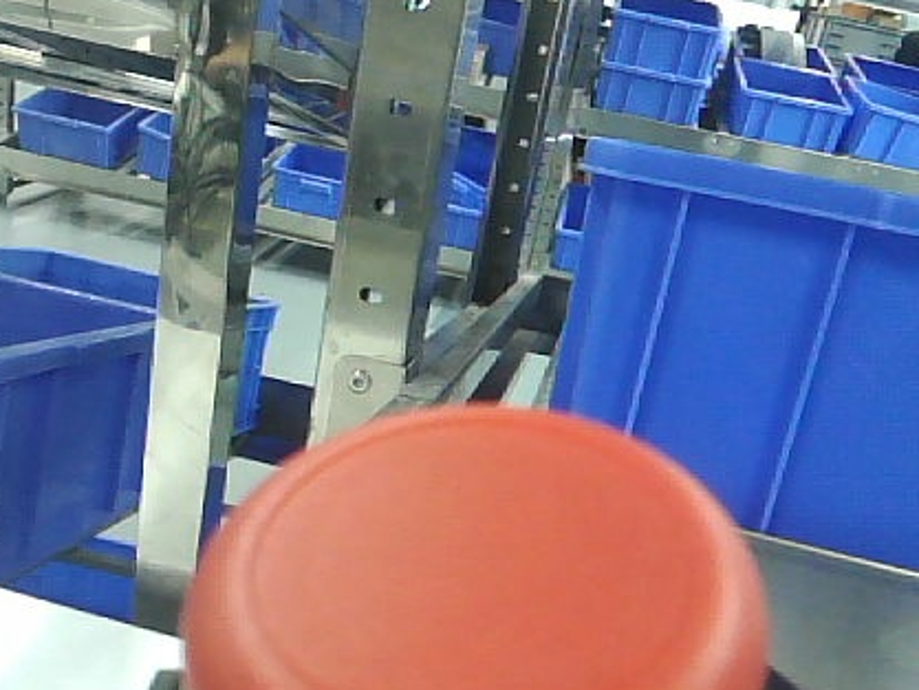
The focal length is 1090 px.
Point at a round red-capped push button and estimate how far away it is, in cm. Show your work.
Position in the image: (477, 627)
Edge pixels: (186, 637), (765, 637)
Apparent span = 765 - 186 = 579 px
True span ≈ 4.3 cm
Distance = focal length · true span / apparent span = 1090 · 4.3 / 579 = 8.1 cm
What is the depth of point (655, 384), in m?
0.469
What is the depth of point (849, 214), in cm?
42.9
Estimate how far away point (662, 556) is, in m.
0.082
